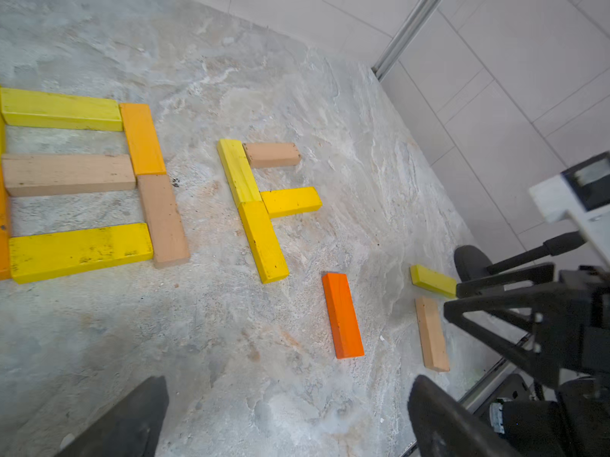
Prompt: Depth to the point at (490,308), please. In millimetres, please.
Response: 227mm

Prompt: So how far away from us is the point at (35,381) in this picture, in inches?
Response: 5.9in

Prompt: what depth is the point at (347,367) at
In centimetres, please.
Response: 27.3cm

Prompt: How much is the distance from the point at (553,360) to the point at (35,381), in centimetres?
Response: 35.6cm

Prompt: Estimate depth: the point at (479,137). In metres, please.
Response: 0.633m

